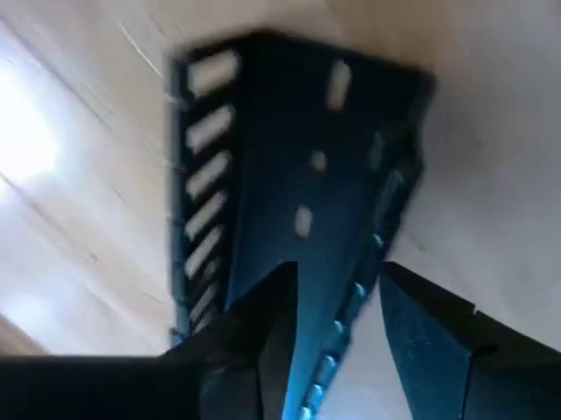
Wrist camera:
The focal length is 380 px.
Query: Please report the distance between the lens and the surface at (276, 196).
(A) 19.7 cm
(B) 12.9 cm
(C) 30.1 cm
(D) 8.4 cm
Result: B
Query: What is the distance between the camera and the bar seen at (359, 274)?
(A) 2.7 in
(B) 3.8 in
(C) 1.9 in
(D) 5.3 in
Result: D
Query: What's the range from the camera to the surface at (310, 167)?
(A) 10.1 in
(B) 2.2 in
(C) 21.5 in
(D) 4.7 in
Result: D
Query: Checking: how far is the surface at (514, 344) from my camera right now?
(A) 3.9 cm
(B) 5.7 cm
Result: B
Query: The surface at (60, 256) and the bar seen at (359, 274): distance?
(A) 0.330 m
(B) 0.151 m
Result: B
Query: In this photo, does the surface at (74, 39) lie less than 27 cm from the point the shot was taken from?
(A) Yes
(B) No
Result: A
